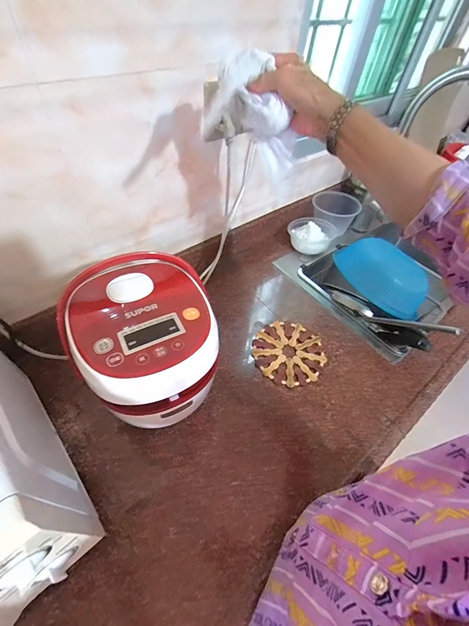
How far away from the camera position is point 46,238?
503mm

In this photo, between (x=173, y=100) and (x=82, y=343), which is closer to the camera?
(x=82, y=343)

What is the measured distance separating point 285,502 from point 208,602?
0.165m

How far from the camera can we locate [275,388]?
1.969ft

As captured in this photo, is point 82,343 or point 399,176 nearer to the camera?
point 399,176

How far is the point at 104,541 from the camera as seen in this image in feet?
1.432

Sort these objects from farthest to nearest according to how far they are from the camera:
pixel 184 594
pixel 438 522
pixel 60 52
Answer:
pixel 184 594 > pixel 60 52 > pixel 438 522

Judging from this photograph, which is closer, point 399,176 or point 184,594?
point 399,176

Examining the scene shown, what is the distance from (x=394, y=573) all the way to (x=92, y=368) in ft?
1.097

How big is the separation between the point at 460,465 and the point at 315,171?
0.813 m

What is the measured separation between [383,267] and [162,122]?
0.539m

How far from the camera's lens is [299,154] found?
2.664 feet

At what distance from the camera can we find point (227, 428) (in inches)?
21.55

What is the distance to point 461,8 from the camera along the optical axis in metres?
0.785

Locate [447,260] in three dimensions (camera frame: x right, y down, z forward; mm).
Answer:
(212, -52, 296)

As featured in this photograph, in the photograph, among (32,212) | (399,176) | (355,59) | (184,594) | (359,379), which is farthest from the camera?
(355,59)

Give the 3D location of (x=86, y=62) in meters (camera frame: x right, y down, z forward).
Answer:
(-0.189, -0.320, 0.379)

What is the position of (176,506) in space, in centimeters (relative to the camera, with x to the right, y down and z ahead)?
(-9.1, 30.5, 46.7)

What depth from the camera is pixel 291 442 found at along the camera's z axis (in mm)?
539

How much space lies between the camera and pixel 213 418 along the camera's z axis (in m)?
0.556

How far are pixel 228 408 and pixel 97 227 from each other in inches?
16.56

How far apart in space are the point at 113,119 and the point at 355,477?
2.279 feet

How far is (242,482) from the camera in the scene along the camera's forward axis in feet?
1.619
